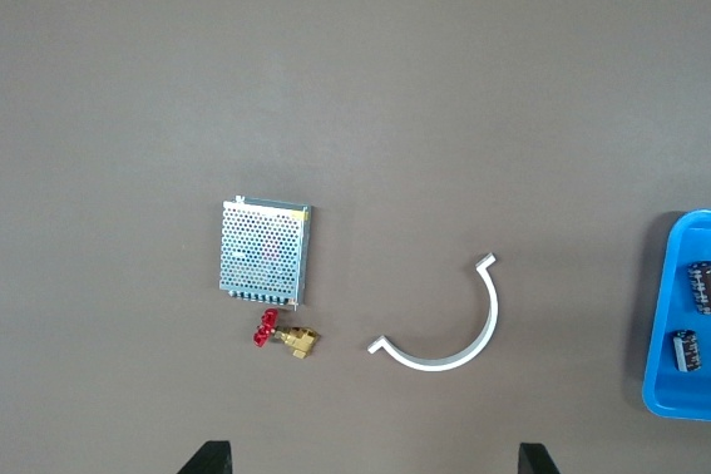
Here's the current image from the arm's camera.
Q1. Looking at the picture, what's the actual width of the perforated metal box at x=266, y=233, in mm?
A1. Roughly 106 millimeters.

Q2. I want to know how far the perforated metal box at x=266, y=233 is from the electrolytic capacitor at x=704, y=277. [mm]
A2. It's about 532 millimeters.

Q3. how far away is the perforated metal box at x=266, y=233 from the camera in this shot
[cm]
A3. It's about 58.9 centimeters away.

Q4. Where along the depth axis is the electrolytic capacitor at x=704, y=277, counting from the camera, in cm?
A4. Approximately 58.3 centimeters.

